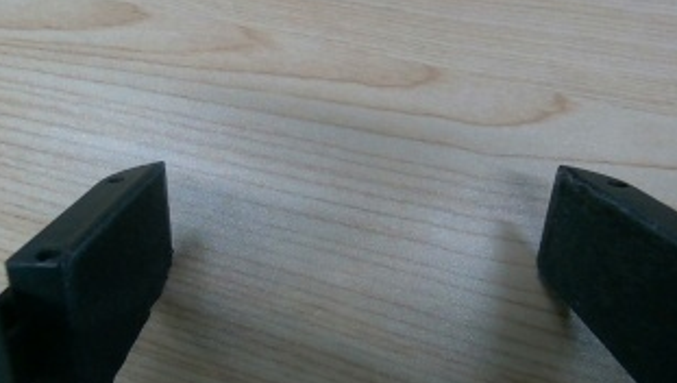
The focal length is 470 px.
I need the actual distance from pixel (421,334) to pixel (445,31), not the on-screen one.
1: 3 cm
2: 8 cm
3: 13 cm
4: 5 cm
2
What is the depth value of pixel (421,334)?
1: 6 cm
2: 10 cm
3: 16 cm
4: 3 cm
2
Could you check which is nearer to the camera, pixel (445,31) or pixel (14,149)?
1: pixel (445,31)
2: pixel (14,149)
2
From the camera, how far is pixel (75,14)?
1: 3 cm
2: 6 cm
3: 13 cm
3
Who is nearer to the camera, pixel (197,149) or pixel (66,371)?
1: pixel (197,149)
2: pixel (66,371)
2
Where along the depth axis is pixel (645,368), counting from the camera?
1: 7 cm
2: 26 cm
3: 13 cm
1
